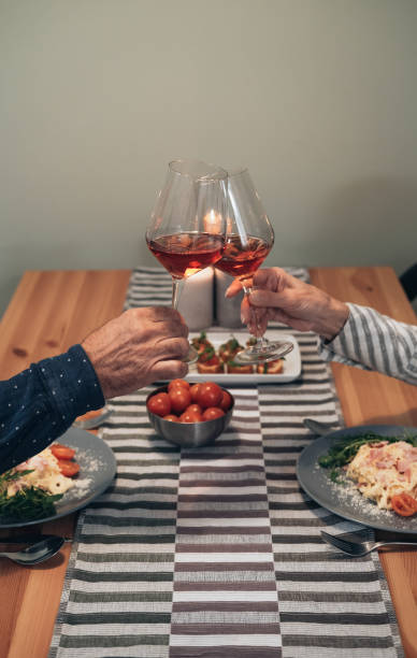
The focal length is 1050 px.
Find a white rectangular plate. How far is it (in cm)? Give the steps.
Location: (249, 378)
Edge pixels: (190, 365), (300, 360)
Span in the image = sqrt((300 - 190)^2 + (365 - 360)^2) = 110 px
Actual span ≈ 17.2 cm
Distance = focal length * actual span / span in the image = 1050 * 17.2 / 110 = 164.2 cm
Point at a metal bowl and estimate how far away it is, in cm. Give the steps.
Location: (189, 428)
Edge pixels: (151, 423), (225, 428)
Span in the image = sqrt((225 - 151)^2 + (428 - 423)^2) = 74 px
Actual span ≈ 10.1 cm
Distance = focal length * actual span / span in the image = 1050 * 10.1 / 74 = 143.3 cm
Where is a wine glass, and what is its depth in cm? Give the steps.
Location: (189, 223)
Edge pixels: (187, 360), (196, 160)
Span in the image = sqrt((196 - 187)^2 + (360 - 160)^2) = 200 px
Actual span ≈ 22.5 cm
Distance = focal length * actual span / span in the image = 1050 * 22.5 / 200 = 118.1 cm
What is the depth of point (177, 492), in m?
1.361
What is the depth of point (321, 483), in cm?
134.2
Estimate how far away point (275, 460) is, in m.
1.423
